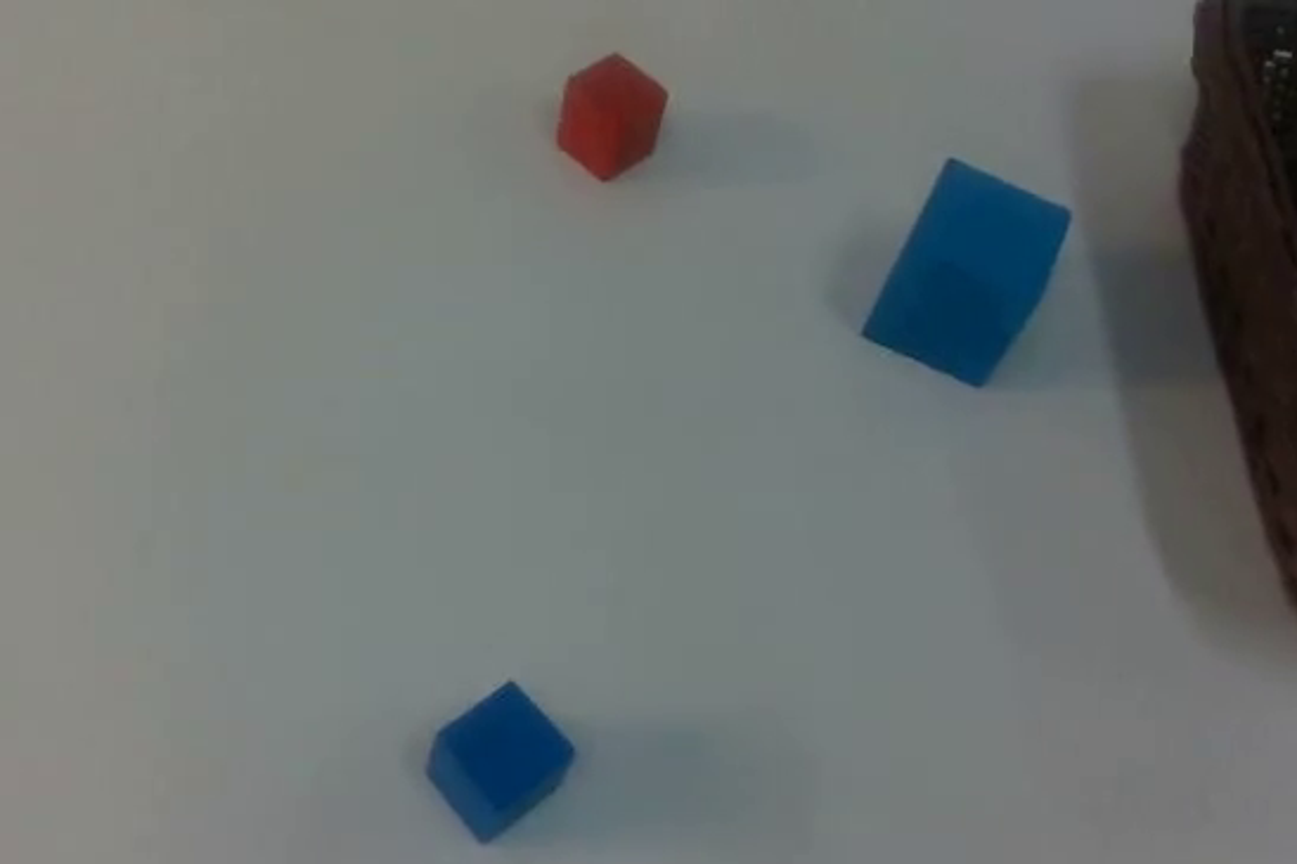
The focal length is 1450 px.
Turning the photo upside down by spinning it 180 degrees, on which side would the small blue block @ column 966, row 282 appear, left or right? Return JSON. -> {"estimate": "left"}
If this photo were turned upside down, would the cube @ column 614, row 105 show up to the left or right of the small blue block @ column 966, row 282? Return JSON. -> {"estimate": "right"}
